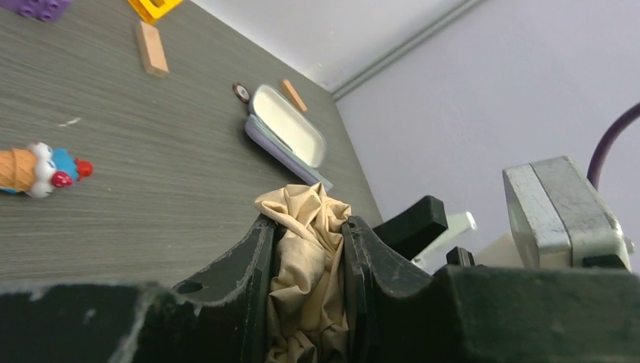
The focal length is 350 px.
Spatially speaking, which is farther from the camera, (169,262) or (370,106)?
(370,106)

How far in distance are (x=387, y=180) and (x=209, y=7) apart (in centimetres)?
56.2

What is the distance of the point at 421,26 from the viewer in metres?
0.897

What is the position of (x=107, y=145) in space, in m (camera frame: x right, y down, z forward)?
(-0.209, -0.036, 0.347)

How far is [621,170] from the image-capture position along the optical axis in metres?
0.659

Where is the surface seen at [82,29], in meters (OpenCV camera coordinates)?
(-0.264, -0.169, 0.390)

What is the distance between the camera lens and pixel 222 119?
0.520 meters

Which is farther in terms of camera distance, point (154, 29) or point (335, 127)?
point (335, 127)

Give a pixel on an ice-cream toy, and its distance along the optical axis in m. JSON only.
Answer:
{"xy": [26, 169], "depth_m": 0.250}

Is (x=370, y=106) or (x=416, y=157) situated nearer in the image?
(x=416, y=157)

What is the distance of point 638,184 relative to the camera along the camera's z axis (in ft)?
2.106

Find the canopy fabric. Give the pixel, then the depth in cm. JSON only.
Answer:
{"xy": [306, 265], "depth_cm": 11.0}

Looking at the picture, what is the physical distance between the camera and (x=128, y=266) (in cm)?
30.7

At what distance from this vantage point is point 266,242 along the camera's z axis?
0.362 feet

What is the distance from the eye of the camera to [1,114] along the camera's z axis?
0.929 feet

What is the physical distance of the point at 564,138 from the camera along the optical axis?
0.717 m

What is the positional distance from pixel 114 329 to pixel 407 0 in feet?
2.982

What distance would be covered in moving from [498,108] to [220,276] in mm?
854

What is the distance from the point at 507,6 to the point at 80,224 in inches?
37.26
